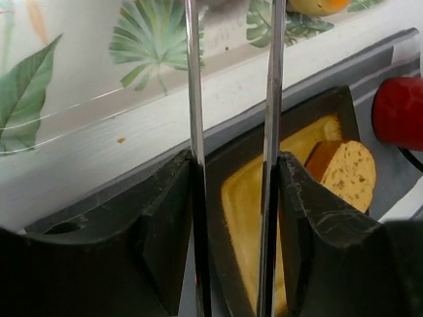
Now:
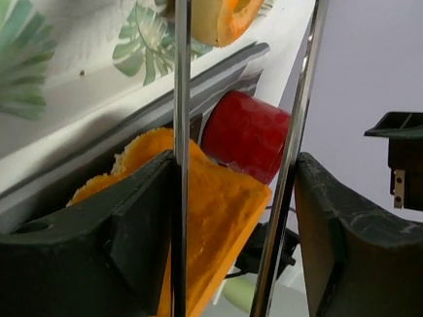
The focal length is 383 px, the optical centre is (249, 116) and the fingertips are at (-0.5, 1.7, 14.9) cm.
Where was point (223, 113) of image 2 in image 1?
[383, 96]
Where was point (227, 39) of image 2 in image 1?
[328, 3]
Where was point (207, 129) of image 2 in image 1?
[374, 114]
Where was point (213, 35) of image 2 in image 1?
[314, 2]
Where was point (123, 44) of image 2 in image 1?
[252, 28]
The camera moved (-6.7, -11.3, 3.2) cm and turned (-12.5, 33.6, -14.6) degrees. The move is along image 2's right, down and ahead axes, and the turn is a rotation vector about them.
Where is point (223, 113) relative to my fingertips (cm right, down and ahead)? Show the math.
In image 1: (383, 96)
Lens distortion: small
With the camera's turn undone = (383, 96) rotated by (12.5, -33.6, 14.6) degrees = (165, 16)
Disparity in y = 16 - 113 = -97 px
Pixels from centre = 16 - 116 = -100 px
Depth = (focal length · move down - pixels from centre · move ahead) / disparity = (383 · (-11.3) - (-100) · 3.2) / (-97) = (-4327.9 - (-320)) / (-97) = -4007.9 / (-97) = 41.3 cm
Right of the camera = (x - centre x) · depth / focal length = (223 - 249) · 41.3 / 383 = -2.8 cm
Down from the camera = (y - centre y) · depth / focal length = (113 - 116) · 41.3 / 383 = -0.3 cm
Offset = (right, down, depth) - fingertips = (-2.8, -0.3, 41.3) - (-0.5, 1.7, 14.9) = (-2.3, -2.0, 26.4) cm
Is that point where the fingertips would close? no
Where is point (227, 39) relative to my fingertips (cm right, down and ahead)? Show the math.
In image 1: (328, 3)
Lens distortion: small
With the camera's turn undone = (328, 3) rotated by (12.5, -33.6, 14.6) degrees = (136, -106)
Disparity in y = -106 - 39 = -145 px
Pixels from centre = -106 - 116 = -222 px
Depth = (focal length · move down - pixels from centre · move ahead) / disparity = (383 · (-11.3) - (-222) · 3.2) / (-145) = (-4327.9 - (-710.4)) / (-145) = -3617.5 / (-145) = 24.9 cm
Right of the camera = (x - centre x) · depth / focal length = (227 - 249) · 24.9 / 383 = -1.4 cm
Down from the camera = (y - centre y) · depth / focal length = (39 - 116) · 24.9 / 383 = -5.0 cm
Offset = (right, down, depth) - fingertips = (-1.4, -5.0, 24.9) - (-0.5, 1.7, 14.9) = (-0.9, -6.7, 10.0) cm
Is that point where the fingertips would close? no
